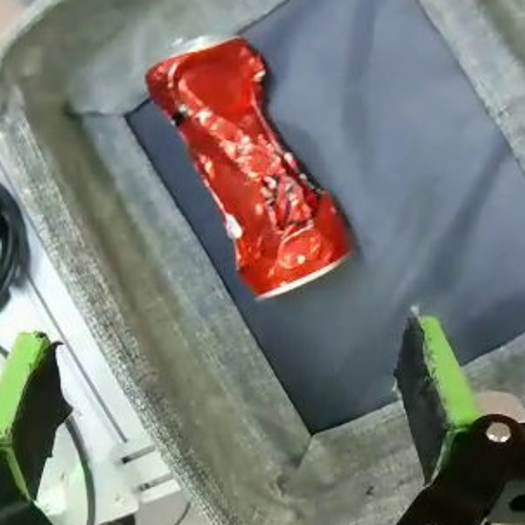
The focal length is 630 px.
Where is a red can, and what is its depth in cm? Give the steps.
Location: (285, 224)
Edges: (190, 45), (309, 280)
Size in the image = sqrt((309 - 190)^2 + (280 - 45)^2) = 263 px
Real size: about 11.8 cm
Depth = focal length * real size / size in the image = 630 * 11.8 / 263 = 28.3 cm
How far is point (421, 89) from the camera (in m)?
0.29
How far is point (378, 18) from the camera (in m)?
0.30
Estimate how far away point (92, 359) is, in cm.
52.1
